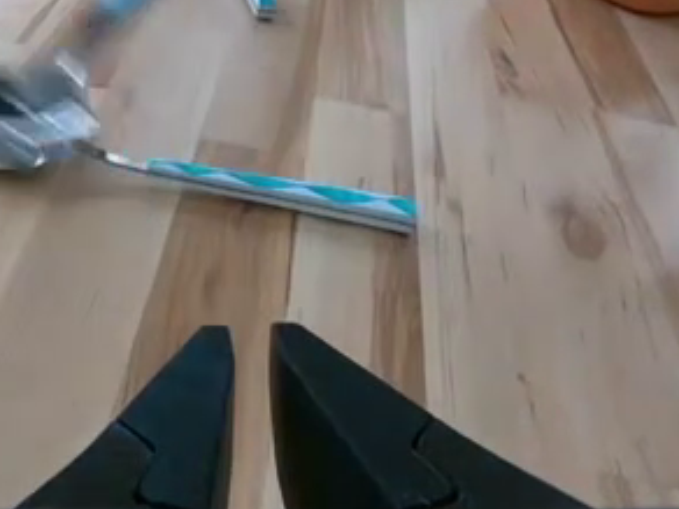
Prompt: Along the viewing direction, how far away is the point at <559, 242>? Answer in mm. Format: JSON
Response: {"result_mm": 305}

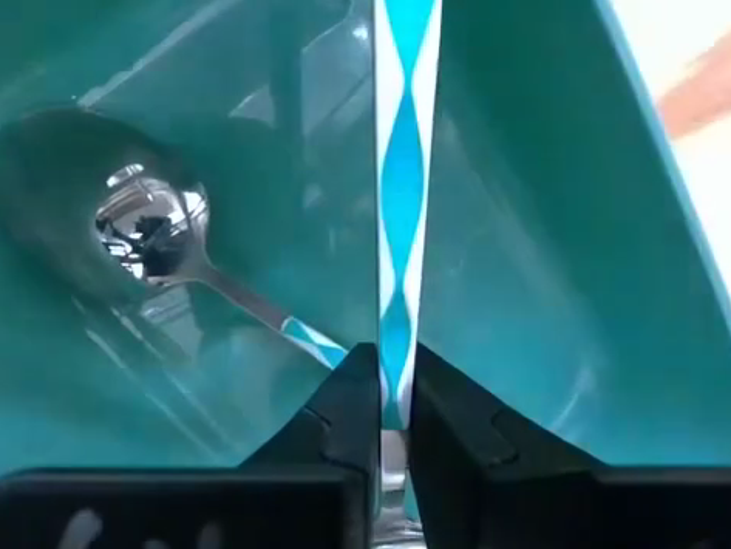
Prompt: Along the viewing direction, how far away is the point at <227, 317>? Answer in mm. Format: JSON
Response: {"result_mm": 138}

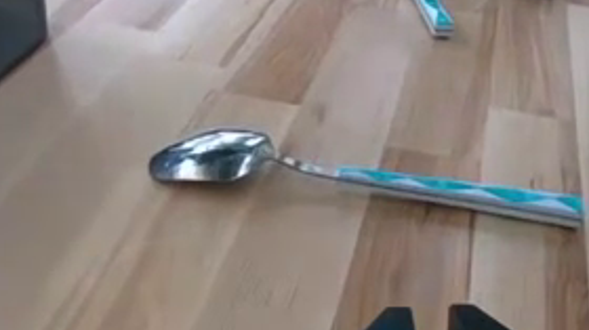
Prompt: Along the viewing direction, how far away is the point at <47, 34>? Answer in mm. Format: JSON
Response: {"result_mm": 366}

